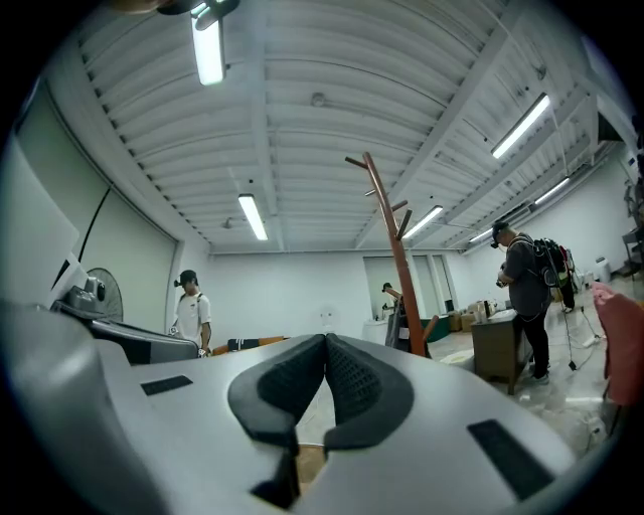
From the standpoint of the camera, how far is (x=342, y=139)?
1.792m

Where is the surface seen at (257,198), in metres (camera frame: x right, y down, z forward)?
(-1.307, -1.183, 2.709)

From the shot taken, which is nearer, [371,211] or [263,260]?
[371,211]

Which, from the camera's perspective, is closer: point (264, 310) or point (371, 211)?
point (371, 211)

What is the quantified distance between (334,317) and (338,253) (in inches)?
79.49

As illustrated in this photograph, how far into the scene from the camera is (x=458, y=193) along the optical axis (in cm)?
281.3

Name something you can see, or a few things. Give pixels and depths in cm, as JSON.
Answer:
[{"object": "stand", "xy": [405, 277], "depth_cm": 40.5}]

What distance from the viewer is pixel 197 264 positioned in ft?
11.527

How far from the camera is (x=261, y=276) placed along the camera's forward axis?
4350mm

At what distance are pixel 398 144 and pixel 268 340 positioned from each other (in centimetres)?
503.5

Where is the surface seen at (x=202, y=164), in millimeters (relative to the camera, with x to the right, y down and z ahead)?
(-1891, -1479, 1765)

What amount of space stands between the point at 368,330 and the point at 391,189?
380.6 cm

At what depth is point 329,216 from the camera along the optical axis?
11.589ft

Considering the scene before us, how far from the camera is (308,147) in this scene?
73.78 inches

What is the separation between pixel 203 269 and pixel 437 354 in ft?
22.109

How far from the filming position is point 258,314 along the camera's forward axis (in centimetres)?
400.2

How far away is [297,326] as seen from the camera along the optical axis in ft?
13.354

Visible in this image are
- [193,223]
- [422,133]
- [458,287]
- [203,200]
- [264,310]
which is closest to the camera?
[422,133]
